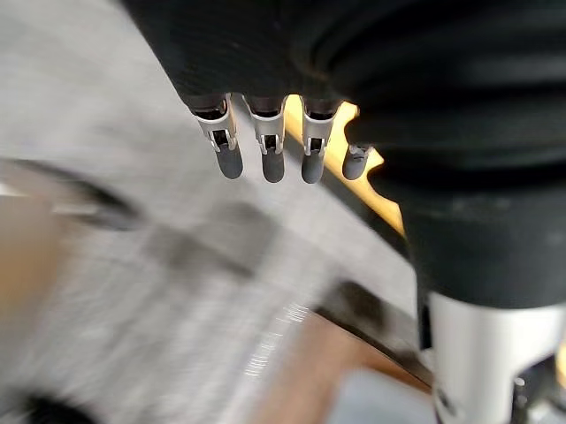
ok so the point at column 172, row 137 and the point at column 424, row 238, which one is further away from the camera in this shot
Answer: the point at column 172, row 137
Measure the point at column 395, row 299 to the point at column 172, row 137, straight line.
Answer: approximately 62.0 cm
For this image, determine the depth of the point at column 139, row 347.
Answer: approximately 46.7 cm
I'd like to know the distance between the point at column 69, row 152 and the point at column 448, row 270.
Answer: approximately 56.7 cm
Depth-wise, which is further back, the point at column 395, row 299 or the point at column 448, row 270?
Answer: the point at column 395, row 299
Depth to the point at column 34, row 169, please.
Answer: approximately 42.3 cm
